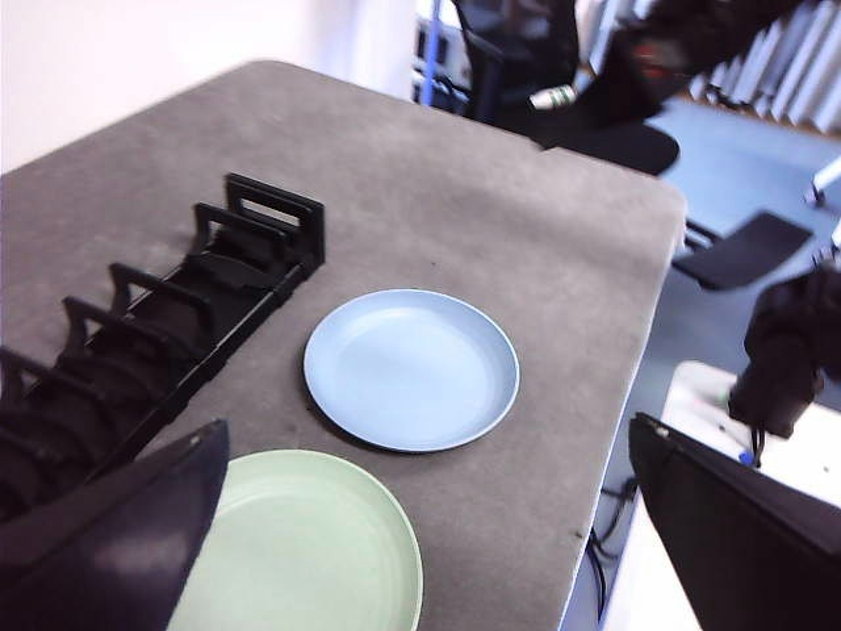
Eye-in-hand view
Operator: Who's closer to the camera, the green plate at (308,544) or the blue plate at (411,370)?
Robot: green plate
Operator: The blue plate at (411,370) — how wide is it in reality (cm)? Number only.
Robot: 20.2
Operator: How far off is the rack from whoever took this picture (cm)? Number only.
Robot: 47.5
